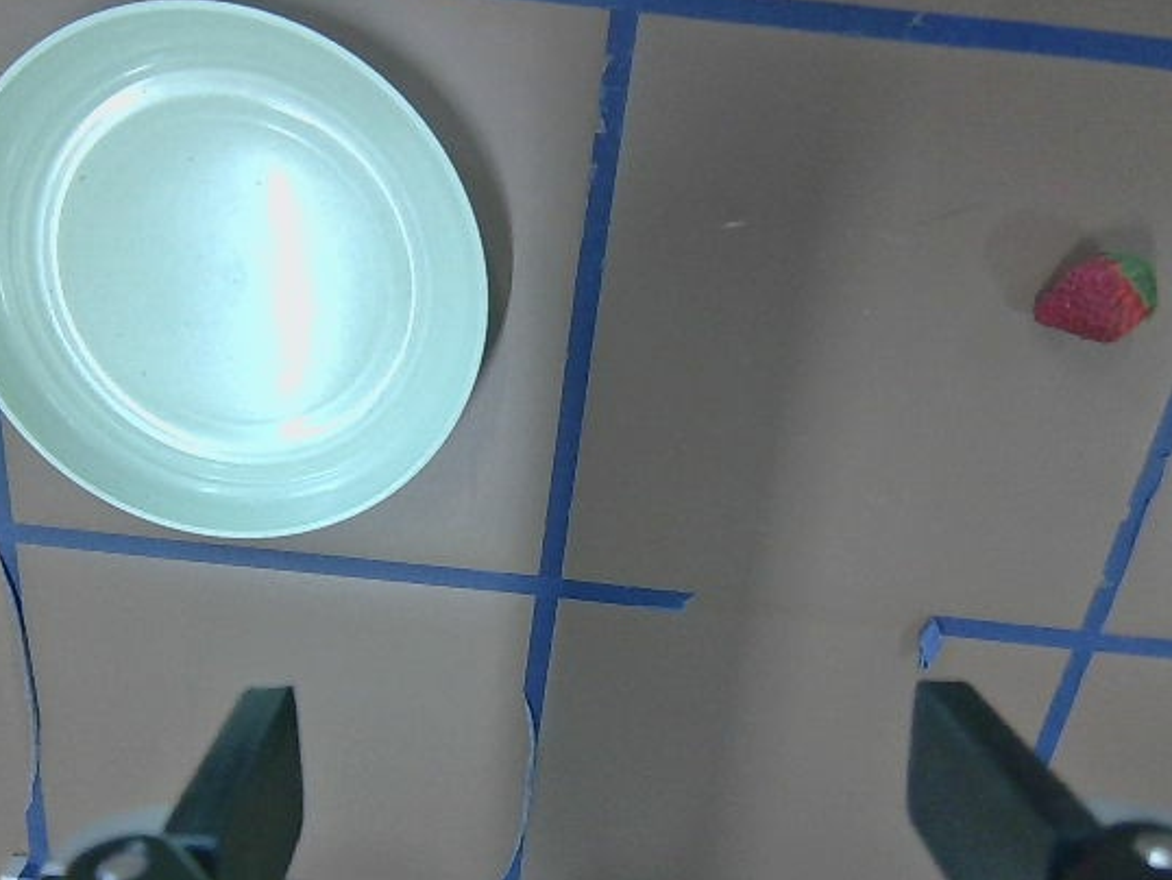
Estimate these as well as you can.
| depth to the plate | 38.3cm. |
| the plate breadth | 19.4cm. |
